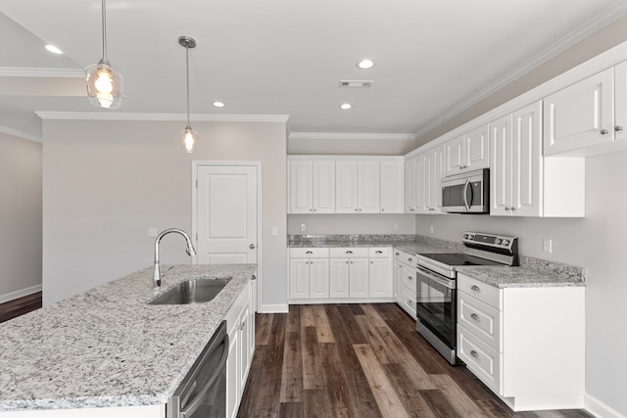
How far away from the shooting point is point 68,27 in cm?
214

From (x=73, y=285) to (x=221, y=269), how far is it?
2.89 metres

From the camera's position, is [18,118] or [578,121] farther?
[18,118]

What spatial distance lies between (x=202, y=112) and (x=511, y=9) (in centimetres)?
346

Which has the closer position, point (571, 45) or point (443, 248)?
point (571, 45)

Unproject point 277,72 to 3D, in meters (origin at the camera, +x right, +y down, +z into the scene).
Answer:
(-0.34, -1.29, 2.84)

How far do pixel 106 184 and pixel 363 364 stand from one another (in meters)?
3.99

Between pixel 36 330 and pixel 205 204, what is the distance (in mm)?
2977

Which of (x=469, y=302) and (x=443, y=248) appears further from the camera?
(x=443, y=248)

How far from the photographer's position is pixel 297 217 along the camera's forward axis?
5.05m

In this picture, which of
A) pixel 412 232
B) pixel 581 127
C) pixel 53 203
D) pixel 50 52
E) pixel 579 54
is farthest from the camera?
pixel 412 232

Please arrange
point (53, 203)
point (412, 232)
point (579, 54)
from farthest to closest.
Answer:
1. point (412, 232)
2. point (53, 203)
3. point (579, 54)

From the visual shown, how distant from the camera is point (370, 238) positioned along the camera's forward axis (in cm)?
511

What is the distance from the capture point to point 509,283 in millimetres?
2145

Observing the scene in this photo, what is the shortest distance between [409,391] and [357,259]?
2229mm

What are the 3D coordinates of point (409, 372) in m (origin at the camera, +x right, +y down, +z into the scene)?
(0.86, 1.46, 2.66)

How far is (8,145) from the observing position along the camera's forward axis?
4762 mm

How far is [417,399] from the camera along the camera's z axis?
2.29 m

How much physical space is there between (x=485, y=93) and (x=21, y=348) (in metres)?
4.07

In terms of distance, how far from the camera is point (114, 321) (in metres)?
1.39

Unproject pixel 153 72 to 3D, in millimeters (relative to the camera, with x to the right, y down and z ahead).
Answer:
(-1530, -1301, 2850)

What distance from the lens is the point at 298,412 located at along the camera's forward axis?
2.15m

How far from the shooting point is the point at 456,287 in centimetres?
272
